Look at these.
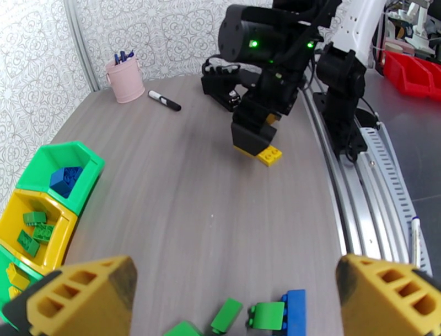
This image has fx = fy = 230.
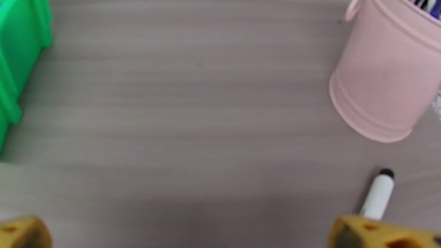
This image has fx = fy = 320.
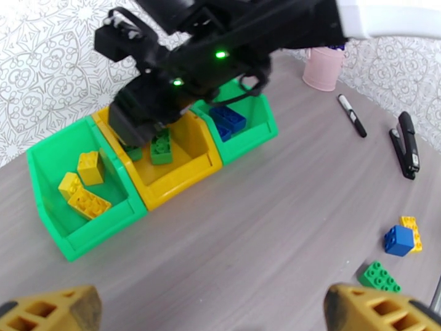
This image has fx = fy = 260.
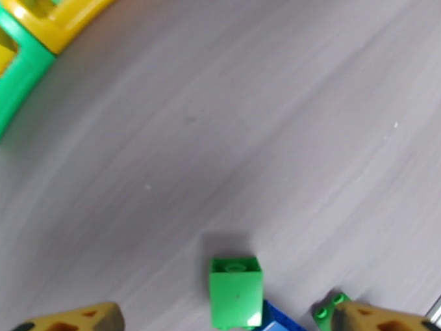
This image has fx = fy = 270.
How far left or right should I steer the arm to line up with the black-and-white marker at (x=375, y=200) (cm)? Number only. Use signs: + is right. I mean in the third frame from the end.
11.6
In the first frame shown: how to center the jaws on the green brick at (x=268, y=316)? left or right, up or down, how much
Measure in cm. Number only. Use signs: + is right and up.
[3.5, -14.1]
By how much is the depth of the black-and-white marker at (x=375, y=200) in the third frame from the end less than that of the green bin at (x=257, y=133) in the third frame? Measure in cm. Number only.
21.7
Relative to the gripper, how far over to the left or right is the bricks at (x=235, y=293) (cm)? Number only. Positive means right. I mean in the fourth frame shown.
0.6
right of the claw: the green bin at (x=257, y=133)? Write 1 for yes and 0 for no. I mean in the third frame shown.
1
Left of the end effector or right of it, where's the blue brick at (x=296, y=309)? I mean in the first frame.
right
